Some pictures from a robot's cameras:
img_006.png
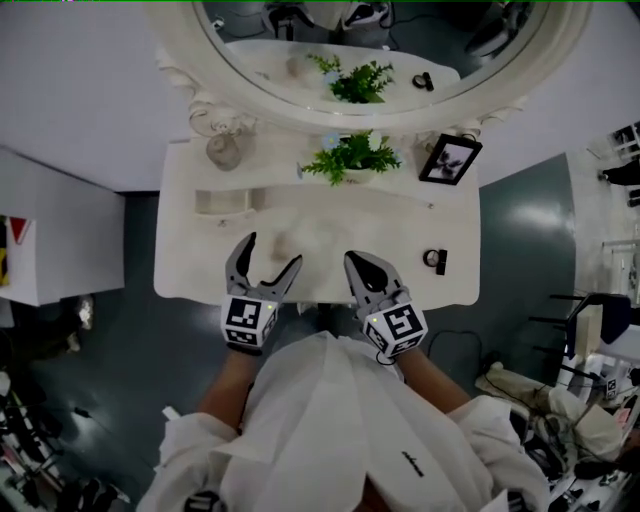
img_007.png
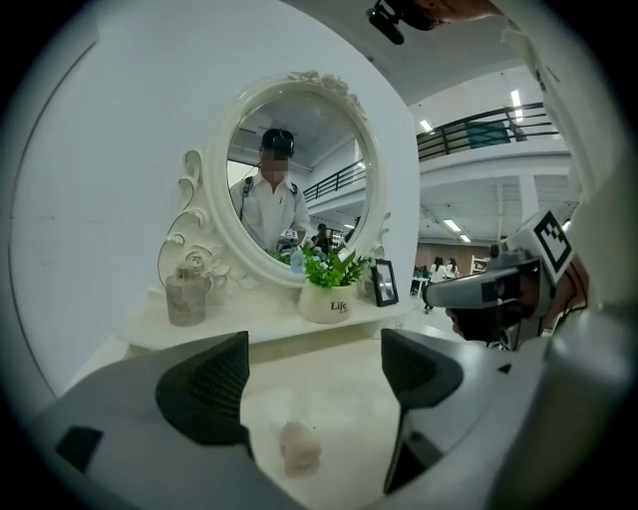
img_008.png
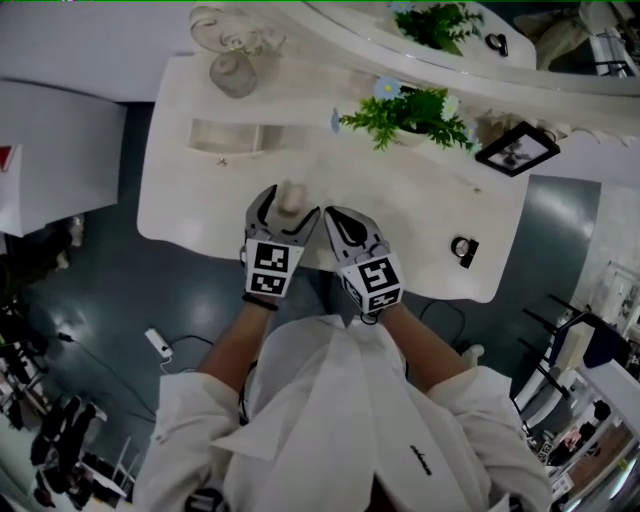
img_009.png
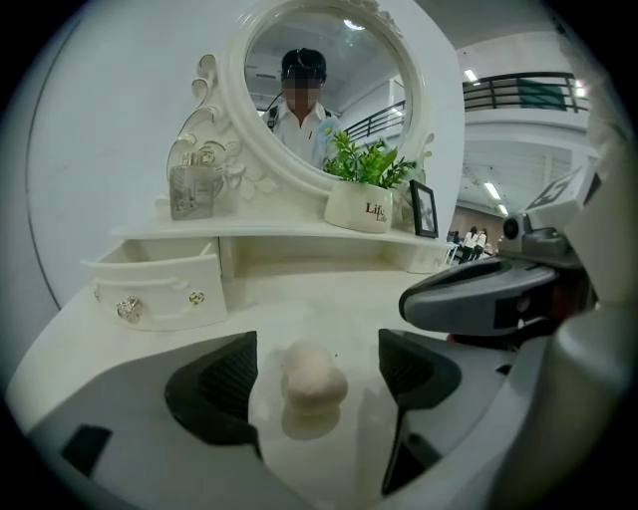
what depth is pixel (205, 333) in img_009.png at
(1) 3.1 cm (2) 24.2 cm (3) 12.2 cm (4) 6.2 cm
(3)
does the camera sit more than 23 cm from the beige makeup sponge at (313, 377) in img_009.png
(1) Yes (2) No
(2)
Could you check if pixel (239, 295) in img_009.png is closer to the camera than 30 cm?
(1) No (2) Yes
(2)
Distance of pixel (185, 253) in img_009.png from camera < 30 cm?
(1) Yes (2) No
(1)
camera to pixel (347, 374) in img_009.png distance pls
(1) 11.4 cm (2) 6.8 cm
(1)
